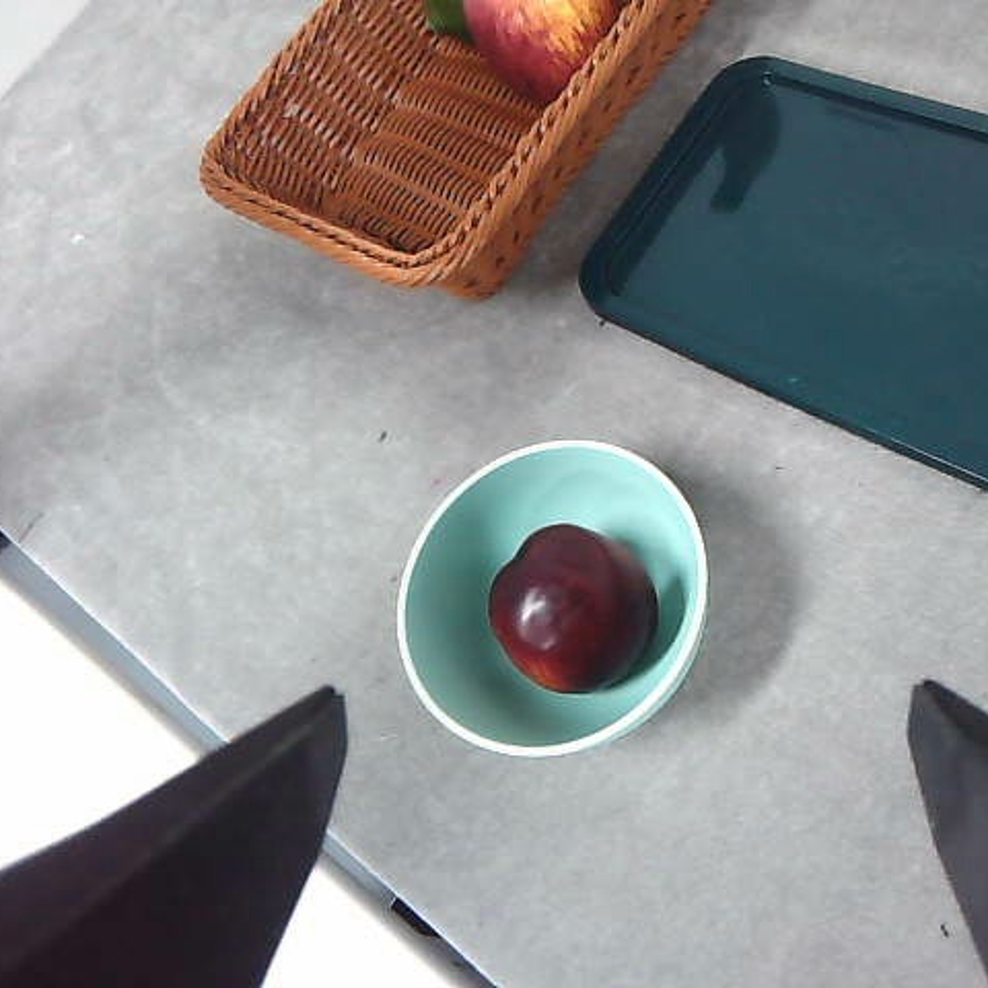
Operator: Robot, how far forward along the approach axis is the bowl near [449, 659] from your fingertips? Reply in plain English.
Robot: 21.7 centimetres.
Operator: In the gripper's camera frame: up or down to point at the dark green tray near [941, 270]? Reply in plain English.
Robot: Shift up, then it points at the dark green tray.
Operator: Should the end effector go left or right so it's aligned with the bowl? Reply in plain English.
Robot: Left, I think.
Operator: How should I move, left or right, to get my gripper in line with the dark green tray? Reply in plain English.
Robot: right
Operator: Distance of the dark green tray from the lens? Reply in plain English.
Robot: Around 40.2 centimetres.
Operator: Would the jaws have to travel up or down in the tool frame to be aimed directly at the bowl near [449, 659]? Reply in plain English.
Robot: To aim directly at the bowl near [449, 659], the end effector must shift, in its own frame, down.
